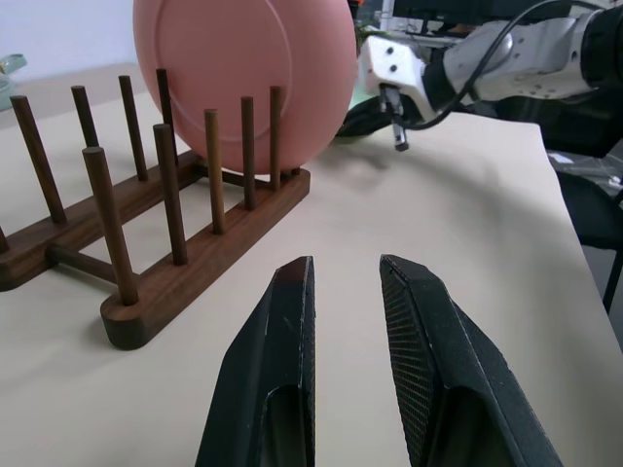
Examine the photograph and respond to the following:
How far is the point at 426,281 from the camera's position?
3.12 inches

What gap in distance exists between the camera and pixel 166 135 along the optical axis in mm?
192

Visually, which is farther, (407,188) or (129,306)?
(407,188)

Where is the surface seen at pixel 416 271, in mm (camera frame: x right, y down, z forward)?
(23, 9, 85)

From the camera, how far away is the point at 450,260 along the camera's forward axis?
0.933 feet

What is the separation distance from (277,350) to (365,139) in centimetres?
45.2

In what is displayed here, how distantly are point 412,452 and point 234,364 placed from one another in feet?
0.127

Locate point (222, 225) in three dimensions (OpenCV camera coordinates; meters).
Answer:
(-0.060, -0.005, 0.261)

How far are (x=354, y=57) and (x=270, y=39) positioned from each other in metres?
0.063

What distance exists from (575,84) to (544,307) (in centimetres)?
19.6

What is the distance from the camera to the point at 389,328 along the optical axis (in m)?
0.091

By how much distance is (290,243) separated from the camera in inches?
11.40

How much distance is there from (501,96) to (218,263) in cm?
30.3

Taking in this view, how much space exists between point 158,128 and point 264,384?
0.536 feet

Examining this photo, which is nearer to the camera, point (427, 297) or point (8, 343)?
point (427, 297)

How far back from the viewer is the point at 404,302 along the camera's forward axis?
0.256 ft

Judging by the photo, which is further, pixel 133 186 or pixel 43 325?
pixel 133 186

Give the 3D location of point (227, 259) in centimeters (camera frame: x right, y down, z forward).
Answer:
(-5.7, 1.8, 26.0)

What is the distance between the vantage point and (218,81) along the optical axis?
30.3 cm

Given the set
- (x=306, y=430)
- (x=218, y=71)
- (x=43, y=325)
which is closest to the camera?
(x=306, y=430)

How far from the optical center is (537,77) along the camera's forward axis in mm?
325

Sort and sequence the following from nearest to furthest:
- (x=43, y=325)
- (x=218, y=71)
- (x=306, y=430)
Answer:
1. (x=306, y=430)
2. (x=43, y=325)
3. (x=218, y=71)

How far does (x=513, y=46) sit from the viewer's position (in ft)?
1.093
